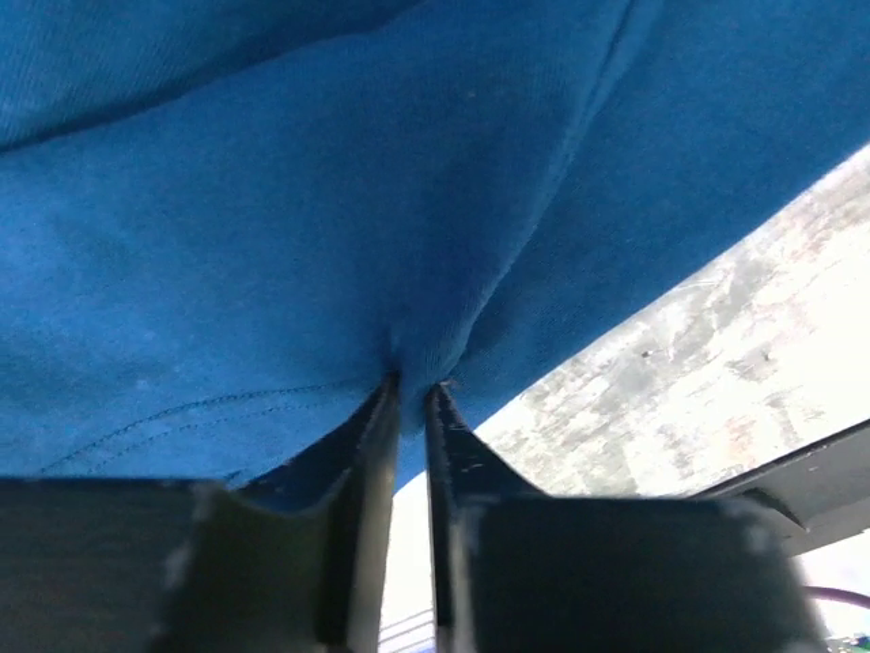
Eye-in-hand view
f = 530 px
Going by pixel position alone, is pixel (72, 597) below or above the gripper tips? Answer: below
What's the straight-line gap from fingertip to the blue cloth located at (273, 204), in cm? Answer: 6.7cm
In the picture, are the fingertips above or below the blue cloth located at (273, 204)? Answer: below
